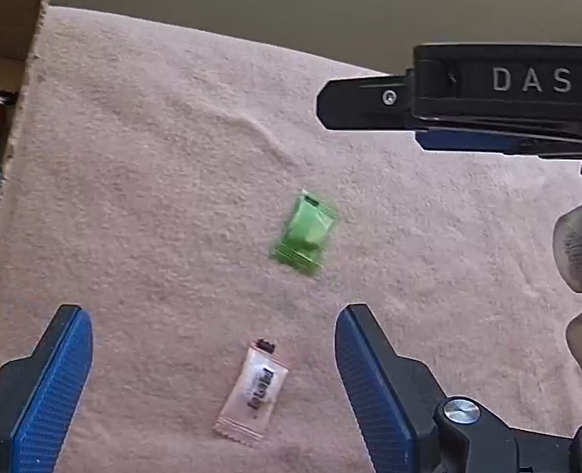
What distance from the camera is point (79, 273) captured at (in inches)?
8.37

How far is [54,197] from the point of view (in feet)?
0.731

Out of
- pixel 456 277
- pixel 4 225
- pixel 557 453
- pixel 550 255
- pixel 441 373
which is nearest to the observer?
pixel 557 453

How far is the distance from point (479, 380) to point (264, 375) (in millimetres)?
139

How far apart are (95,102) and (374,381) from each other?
0.744 feet

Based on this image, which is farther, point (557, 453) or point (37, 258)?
point (37, 258)

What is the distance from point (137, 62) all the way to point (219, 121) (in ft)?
0.202

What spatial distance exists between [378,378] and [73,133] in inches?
8.40

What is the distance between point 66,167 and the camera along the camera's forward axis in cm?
23.1

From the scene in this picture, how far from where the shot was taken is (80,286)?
0.211 meters

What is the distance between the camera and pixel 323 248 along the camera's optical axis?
274mm

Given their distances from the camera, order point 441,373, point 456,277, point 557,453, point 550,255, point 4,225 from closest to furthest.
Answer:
point 557,453
point 4,225
point 441,373
point 456,277
point 550,255

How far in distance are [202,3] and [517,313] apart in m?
0.656

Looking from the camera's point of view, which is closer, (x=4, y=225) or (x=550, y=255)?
(x=4, y=225)

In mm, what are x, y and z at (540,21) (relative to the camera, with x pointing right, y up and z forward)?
(509, 400, 834)

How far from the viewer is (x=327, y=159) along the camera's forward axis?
0.993 ft

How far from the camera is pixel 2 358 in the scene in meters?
0.181

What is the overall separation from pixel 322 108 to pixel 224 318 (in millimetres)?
110

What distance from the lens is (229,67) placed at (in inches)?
11.98

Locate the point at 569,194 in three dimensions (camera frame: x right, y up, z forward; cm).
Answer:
(25.4, 3.1, 40.3)

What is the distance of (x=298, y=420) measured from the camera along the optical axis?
226 mm

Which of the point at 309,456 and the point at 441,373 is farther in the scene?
the point at 441,373

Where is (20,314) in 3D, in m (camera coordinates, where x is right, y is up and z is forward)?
(-0.116, -0.037, 0.194)
